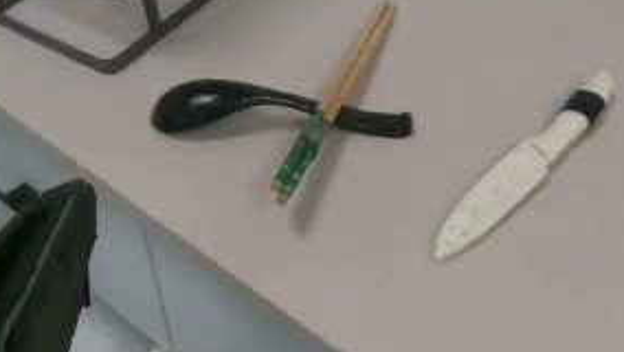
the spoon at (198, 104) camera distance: 0.460 metres
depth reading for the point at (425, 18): 0.595 metres
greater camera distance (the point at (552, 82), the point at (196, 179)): The point at (552, 82)
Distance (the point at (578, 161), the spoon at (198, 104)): 0.259 metres
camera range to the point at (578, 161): 0.492 metres
